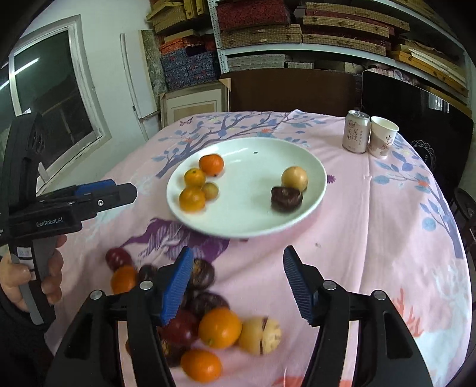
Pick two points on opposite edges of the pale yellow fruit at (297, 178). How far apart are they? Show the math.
Real span ≈ 4.0 cm
Edges: (282, 173), (308, 182)
Apparent span = sqrt((308 - 282)^2 + (182 - 173)^2) = 28 px
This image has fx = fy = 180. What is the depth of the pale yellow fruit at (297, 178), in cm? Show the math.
Distance from the camera = focal length * real span / apparent span = 180 * 4.0 / 28 = 25.7 cm
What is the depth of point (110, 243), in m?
0.254
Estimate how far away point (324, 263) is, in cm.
18.9
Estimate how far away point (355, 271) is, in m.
0.170
